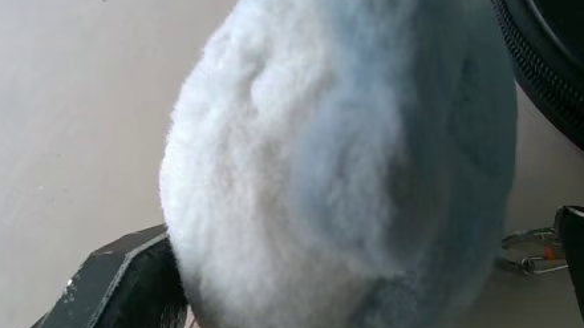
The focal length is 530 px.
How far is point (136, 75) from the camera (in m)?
0.160
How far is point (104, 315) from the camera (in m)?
0.062
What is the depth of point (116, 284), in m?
0.066
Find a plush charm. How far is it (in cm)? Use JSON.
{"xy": [339, 166], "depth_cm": 5.8}
